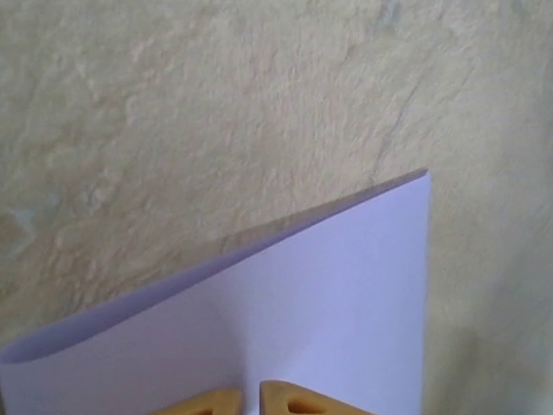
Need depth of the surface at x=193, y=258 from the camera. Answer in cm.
8.2
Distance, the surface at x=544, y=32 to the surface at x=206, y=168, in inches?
4.8
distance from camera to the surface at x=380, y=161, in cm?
11.1
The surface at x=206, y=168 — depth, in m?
0.081
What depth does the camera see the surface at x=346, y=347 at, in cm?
11.5
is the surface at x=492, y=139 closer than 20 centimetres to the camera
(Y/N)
Y
